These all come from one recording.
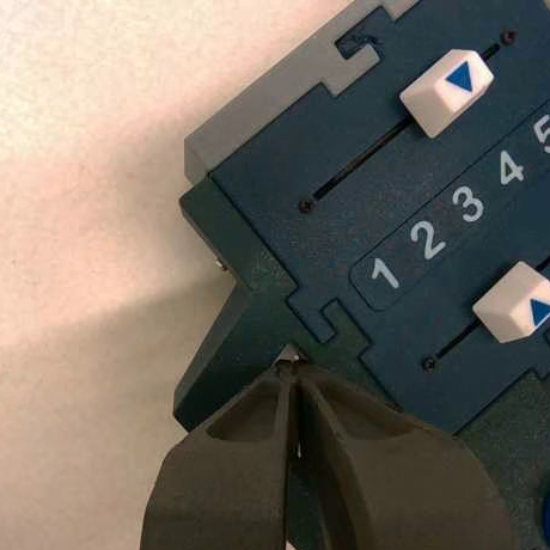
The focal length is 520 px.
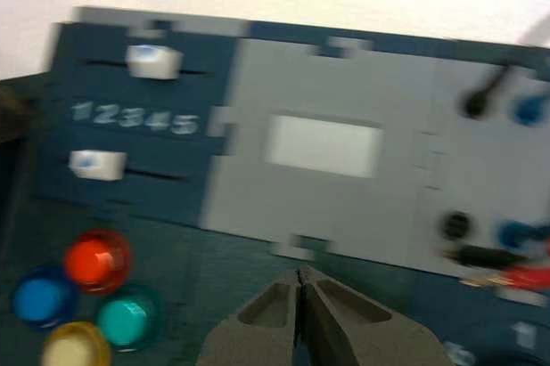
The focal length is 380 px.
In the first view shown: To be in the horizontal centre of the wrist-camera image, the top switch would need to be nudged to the left.
